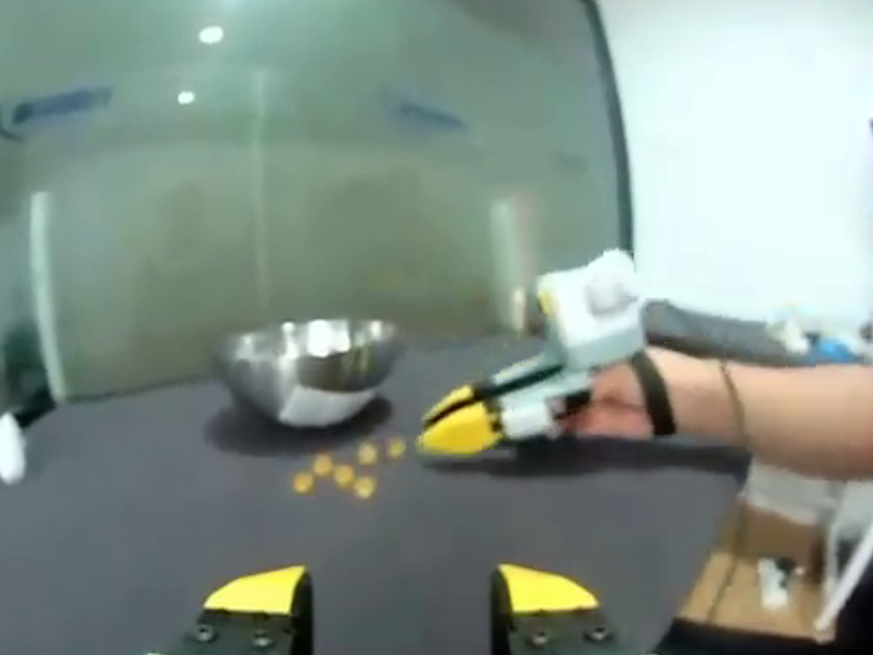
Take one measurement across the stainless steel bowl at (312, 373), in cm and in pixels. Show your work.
Actual span ≈ 16.0 cm
Opposite edges: (219, 373), (388, 373)
Apparent span = 388 - 219 = 169 px
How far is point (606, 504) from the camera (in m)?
0.243
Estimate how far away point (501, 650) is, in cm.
7.7
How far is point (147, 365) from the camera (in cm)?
62.3
